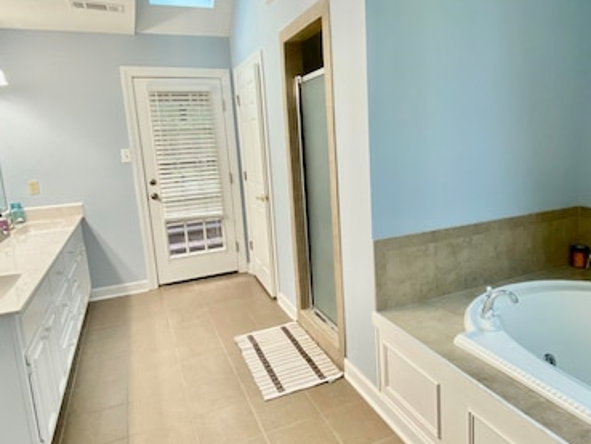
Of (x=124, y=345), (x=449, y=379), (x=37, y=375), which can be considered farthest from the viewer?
(x=124, y=345)

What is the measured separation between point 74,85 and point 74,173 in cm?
74

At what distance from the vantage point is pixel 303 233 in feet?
9.40

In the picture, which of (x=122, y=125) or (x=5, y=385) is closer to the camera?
(x=5, y=385)

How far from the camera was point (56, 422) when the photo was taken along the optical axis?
6.98ft

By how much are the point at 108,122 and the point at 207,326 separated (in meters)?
1.96

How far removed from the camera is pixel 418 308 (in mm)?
1939

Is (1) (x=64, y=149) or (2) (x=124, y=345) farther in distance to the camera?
(1) (x=64, y=149)

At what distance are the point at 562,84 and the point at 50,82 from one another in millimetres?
3736

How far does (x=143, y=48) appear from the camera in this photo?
3.60 m

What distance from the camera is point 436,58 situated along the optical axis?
1805 mm

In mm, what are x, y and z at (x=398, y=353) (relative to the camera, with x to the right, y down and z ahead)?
(470, 587, 1827)

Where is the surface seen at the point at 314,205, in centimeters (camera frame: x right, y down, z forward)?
(14, -11, 269)

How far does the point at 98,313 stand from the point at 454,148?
310 centimetres

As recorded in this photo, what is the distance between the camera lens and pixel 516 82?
78.9 inches

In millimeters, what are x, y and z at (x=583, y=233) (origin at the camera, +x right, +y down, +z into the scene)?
(1721, 61, 2305)

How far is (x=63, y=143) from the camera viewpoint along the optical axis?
351cm

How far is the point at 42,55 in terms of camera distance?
3372 millimetres

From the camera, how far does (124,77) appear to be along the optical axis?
11.7 feet

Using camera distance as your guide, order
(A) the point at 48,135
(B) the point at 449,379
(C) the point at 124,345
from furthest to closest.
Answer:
(A) the point at 48,135 > (C) the point at 124,345 > (B) the point at 449,379

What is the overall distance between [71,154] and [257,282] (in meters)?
1.97

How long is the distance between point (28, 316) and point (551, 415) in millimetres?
1942

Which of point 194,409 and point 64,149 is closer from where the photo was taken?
point 194,409
